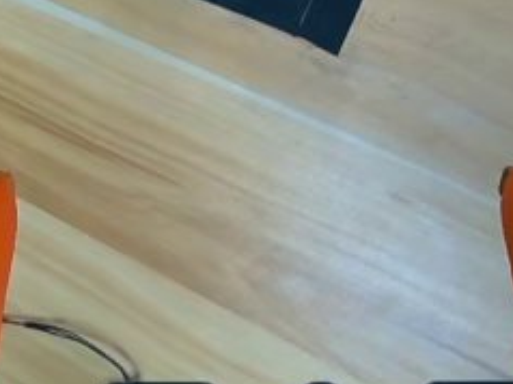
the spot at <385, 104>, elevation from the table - 0 millimetres
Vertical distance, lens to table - 346 millimetres
